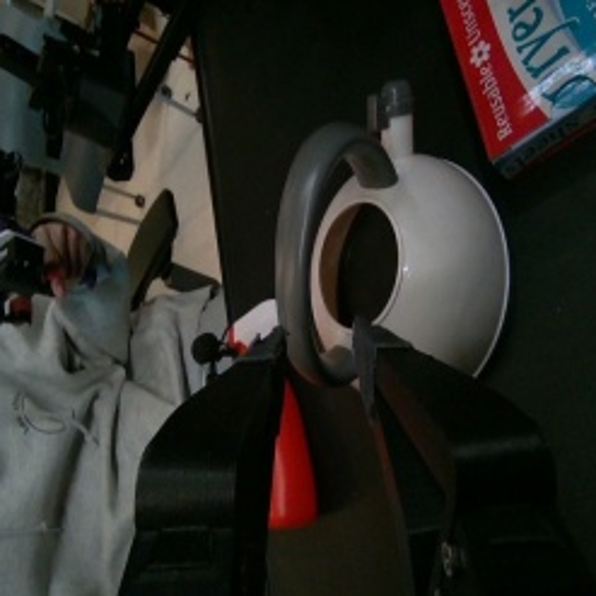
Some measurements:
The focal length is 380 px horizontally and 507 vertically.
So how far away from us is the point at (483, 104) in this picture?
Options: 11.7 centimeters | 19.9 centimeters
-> 19.9 centimeters
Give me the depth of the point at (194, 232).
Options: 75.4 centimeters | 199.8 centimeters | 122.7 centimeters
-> 199.8 centimeters
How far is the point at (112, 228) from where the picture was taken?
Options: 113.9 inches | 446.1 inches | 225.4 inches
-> 113.9 inches
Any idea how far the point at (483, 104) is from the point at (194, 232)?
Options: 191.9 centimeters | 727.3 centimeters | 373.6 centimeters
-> 191.9 centimeters
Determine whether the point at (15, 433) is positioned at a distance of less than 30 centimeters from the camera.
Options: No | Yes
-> No
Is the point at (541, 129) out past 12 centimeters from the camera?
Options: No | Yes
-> Yes
